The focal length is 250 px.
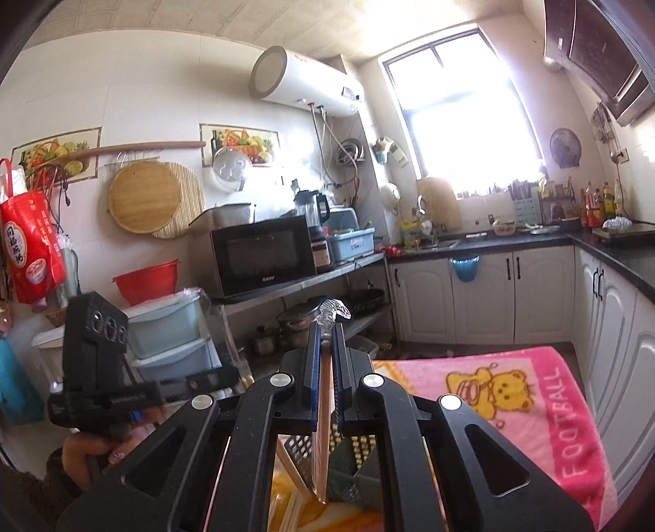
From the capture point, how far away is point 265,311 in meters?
1.38

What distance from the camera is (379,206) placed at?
75.34 inches

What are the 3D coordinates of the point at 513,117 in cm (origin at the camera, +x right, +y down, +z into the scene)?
(152.0, -122.1, 130.6)

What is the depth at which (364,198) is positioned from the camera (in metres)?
1.96

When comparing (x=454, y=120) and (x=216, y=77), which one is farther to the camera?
(x=454, y=120)

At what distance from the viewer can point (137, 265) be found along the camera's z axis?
35.11 inches

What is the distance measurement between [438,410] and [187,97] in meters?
1.68

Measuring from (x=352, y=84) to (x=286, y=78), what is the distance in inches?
25.87

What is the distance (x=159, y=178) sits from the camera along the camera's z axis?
95.6 centimetres

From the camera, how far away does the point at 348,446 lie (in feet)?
0.94

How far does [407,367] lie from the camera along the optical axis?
608mm

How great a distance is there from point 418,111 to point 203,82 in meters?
1.81

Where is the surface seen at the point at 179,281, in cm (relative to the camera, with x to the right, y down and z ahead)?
(-68.0, 5.9, 103.7)

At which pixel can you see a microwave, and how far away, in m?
(262, 256), 0.941 m

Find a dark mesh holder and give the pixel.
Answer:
(348,463)

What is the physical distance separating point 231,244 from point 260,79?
49.05 inches

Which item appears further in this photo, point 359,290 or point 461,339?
point 359,290

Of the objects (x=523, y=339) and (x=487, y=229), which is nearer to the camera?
(x=523, y=339)

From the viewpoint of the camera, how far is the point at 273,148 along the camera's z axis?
1.52 m

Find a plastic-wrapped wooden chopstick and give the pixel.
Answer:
[324,430]
